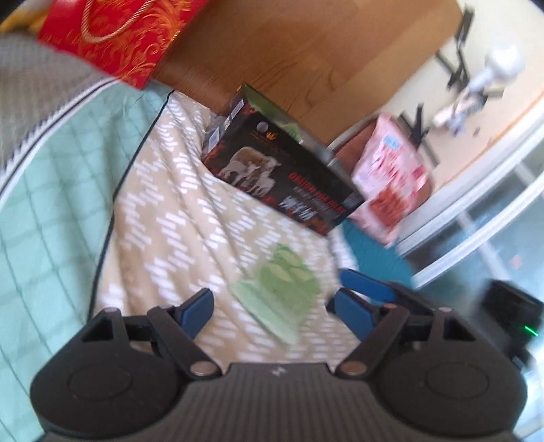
What depth does the camera see point column 402, row 120 at, in metres? Leave out the unit.
=> 0.481
Depth comparison between point column 146, row 310 and point column 162, row 345: which is farther?
=> point column 146, row 310
Report the point-to-point distance between point column 146, row 310 and point column 295, row 191. Use metres. Leave out the unit.
=> 0.213
Camera-wise, point column 157, row 167 or point column 215, row 124, which is closer?
=> point column 157, row 167
